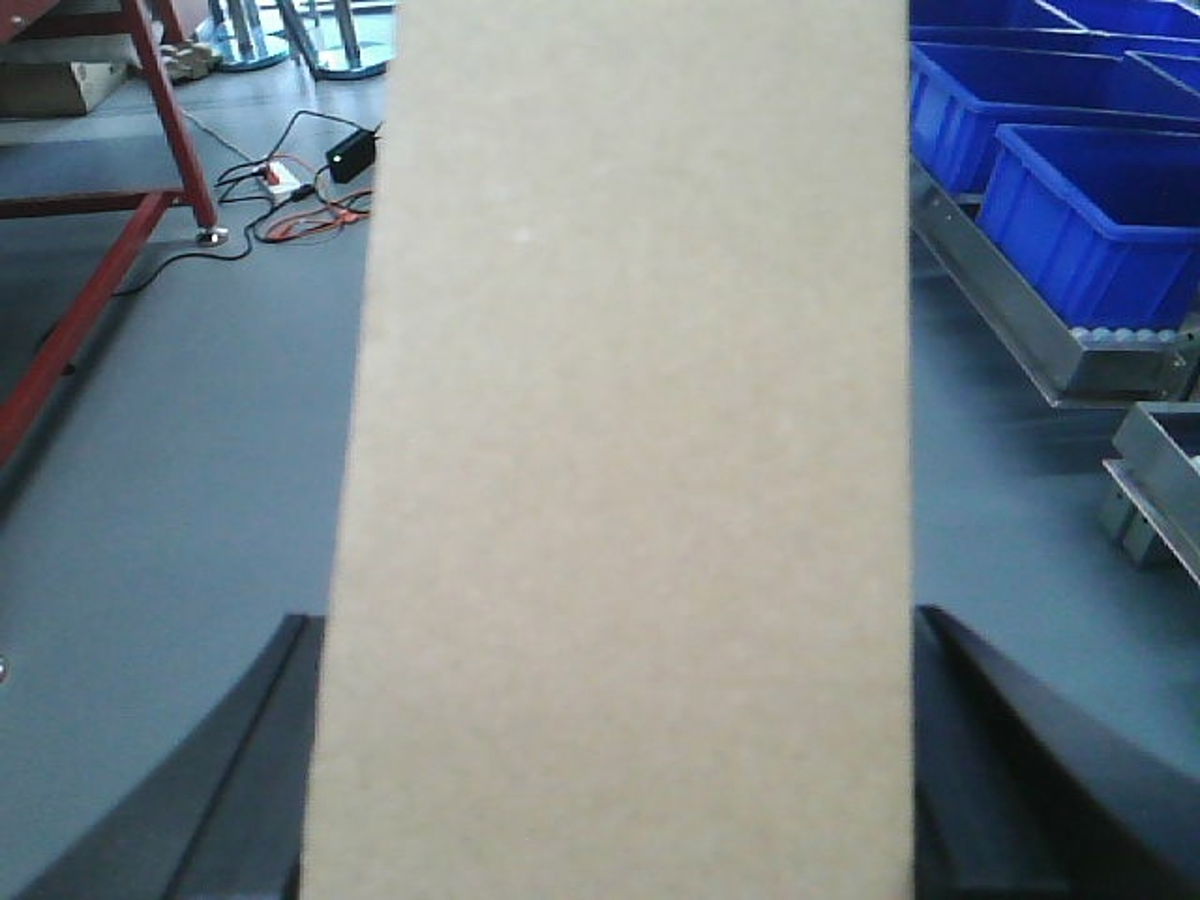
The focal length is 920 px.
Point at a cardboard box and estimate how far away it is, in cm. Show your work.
Pixel: (629, 432)
Opposite edges: (349, 450), (908, 450)
Size in the image = 908 − 349 = 559 px
Real size ≈ 4.8 cm
Depth = focal length × real size / size in the image = 920 × 4.8 / 559 = 7.9 cm
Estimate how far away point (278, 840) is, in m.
0.072
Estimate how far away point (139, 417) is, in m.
1.472
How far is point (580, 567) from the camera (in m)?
0.078
